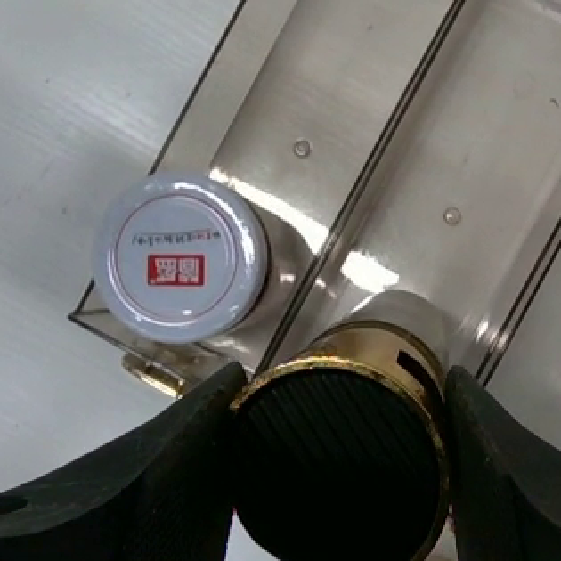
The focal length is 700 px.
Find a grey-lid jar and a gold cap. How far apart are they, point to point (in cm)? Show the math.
Grey-lid jar: at (180, 259), depth ≈ 24.5 cm
Gold cap: at (337, 474), depth ≈ 12.0 cm
Difference in the image plane ≈ 7.5 cm
Depth difference = 24.5 − 12.0 = 12.5 cm
Distance = √(difference in the image plane² + depth difference²) = √(7.5² + 12.5²) = 14.6 cm
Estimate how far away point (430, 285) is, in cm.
34.0
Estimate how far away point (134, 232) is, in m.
0.246
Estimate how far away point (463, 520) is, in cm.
11.2
